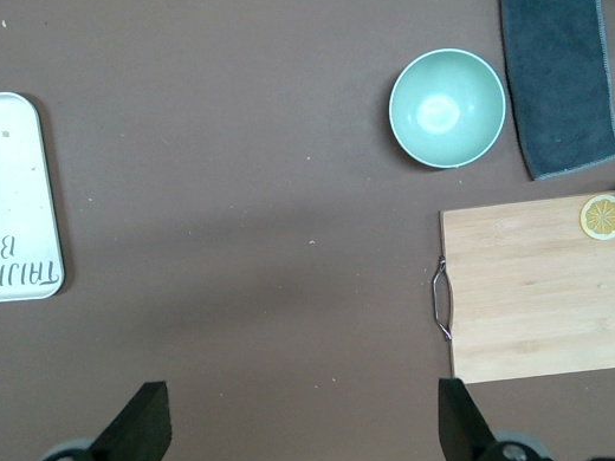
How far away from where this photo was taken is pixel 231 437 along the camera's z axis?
2.129 feet

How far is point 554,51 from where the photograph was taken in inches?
21.06

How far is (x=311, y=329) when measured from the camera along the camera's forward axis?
615 mm

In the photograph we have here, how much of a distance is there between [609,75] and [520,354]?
14.70 inches

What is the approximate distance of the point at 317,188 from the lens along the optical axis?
584 millimetres

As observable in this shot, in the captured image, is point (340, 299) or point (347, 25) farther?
point (340, 299)

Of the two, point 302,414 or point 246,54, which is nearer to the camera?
point 246,54

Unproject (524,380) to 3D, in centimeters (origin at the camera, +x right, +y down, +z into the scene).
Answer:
(29.5, 20.3, 60.6)

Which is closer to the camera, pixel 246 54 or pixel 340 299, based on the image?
pixel 246 54

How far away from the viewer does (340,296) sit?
605 mm

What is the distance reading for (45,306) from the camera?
63.1 cm

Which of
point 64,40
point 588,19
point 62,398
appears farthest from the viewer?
point 62,398

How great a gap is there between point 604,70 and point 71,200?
27.28 inches

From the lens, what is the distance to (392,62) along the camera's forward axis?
0.552 metres

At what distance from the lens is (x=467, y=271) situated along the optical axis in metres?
0.584

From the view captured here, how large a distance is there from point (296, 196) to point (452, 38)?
274mm

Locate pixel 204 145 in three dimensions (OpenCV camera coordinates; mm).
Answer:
(-130, -107, 583)

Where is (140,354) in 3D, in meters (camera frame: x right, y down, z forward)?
(-0.226, 0.167, 0.635)

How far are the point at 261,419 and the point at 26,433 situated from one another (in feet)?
1.078

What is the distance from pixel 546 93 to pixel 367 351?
403mm

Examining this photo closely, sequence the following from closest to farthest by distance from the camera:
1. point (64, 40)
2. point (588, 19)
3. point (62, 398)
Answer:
point (588, 19), point (64, 40), point (62, 398)

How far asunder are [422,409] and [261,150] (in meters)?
0.412

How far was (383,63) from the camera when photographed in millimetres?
553
